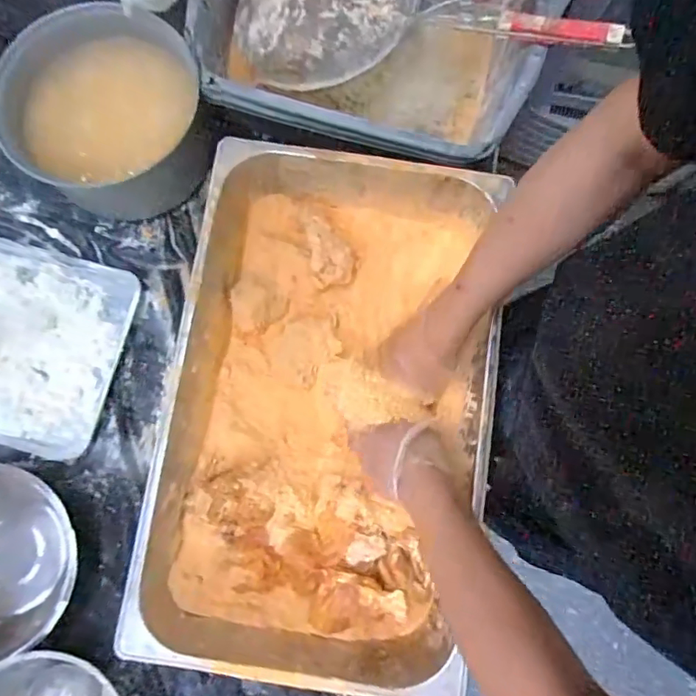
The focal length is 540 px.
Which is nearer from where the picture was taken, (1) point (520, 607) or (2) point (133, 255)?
(1) point (520, 607)

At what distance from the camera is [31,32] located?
585 millimetres

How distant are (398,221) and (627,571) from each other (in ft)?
1.518

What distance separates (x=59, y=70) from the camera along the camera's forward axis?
0.613m

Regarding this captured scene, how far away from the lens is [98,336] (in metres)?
0.675

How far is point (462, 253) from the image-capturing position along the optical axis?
0.693 m

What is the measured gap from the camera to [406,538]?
1.984ft

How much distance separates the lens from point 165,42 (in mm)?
624

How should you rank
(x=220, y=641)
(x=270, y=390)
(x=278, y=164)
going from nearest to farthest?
1. (x=220, y=641)
2. (x=278, y=164)
3. (x=270, y=390)

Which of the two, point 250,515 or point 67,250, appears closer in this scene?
point 250,515

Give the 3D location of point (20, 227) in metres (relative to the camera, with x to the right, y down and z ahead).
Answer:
(-0.431, -0.158, 0.699)

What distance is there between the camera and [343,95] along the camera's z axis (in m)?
0.718

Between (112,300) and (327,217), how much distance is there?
0.295m

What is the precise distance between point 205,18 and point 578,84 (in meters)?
0.453

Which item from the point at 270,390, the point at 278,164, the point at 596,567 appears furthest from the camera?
the point at 270,390

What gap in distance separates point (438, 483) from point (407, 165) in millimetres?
335

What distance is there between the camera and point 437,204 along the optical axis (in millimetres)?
626

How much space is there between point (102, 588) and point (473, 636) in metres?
0.448

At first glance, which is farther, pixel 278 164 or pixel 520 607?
pixel 278 164

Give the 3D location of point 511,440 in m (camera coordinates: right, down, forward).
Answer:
(0.147, 0.083, 0.483)

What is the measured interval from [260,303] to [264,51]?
29.4cm

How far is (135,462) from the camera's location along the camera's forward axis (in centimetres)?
66.3

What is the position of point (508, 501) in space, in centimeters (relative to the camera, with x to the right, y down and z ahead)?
(13.8, 13.2, 46.5)
